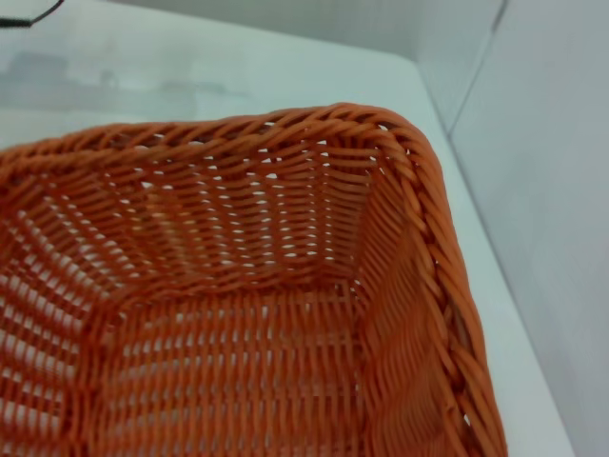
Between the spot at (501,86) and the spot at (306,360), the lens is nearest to the spot at (306,360).
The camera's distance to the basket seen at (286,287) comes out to 37.6 cm.
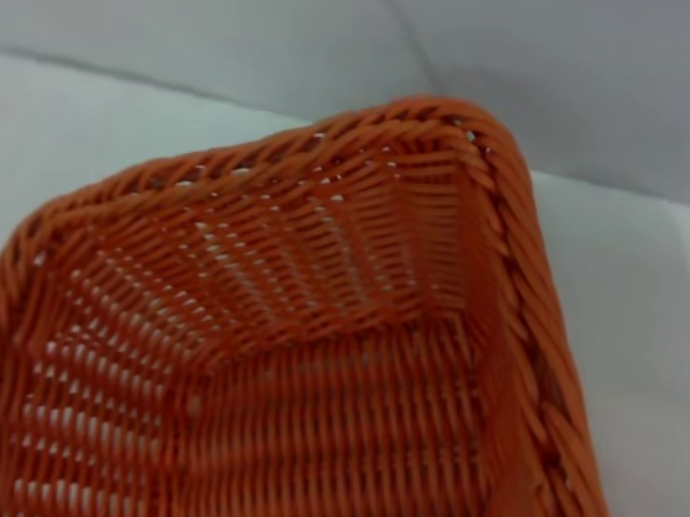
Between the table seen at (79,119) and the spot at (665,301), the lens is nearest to the spot at (665,301).
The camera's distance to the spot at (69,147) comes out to 48.5 cm.
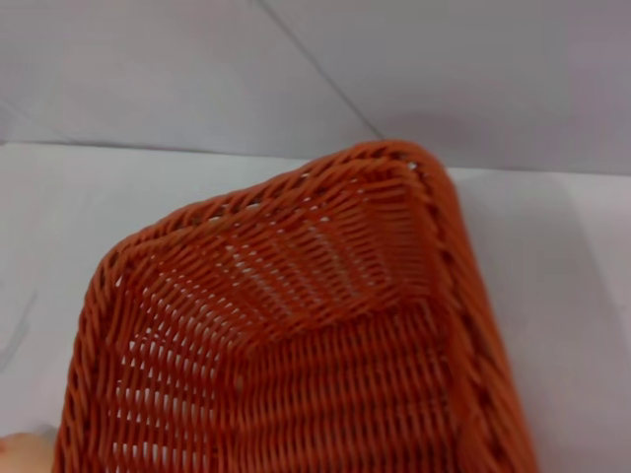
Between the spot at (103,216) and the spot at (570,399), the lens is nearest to the spot at (570,399).
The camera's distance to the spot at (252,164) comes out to 45.1 cm.
